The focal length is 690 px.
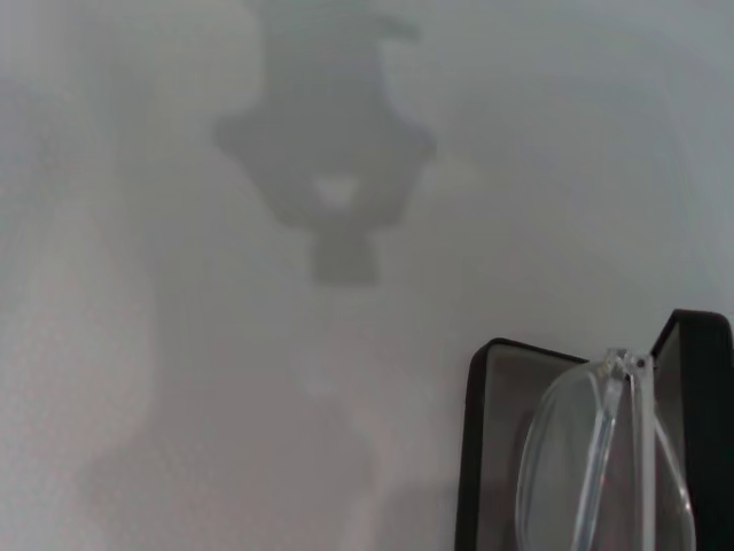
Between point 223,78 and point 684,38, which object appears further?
point 684,38

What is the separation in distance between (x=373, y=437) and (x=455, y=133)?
147 mm

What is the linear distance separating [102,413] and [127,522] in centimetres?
3.5

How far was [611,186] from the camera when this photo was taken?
1.108ft

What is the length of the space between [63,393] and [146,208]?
72 millimetres

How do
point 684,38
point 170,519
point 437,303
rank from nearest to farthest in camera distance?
point 170,519
point 437,303
point 684,38

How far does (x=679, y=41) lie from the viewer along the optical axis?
401 millimetres

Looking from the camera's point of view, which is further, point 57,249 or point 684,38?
point 684,38

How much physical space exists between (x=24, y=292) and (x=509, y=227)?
19.3 cm

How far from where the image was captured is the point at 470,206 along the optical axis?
12.04 inches

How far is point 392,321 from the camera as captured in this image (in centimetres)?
27.2

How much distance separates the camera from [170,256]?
0.830 feet

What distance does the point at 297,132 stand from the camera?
29.2cm

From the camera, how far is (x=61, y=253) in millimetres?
242

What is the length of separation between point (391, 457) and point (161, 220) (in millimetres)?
121

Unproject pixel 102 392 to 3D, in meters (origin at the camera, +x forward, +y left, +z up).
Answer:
(0.228, 0.089, -0.037)

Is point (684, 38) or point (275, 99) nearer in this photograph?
point (275, 99)

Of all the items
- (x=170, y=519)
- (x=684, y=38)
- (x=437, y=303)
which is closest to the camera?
(x=170, y=519)

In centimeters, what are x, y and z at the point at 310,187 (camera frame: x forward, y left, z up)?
(28.3, 2.6, 3.7)

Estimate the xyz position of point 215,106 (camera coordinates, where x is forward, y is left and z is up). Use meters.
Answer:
(0.284, 0.065, 0.070)

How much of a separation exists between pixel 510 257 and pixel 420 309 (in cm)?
5.2

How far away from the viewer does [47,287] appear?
0.773ft

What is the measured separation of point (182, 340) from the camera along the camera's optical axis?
24.3 cm
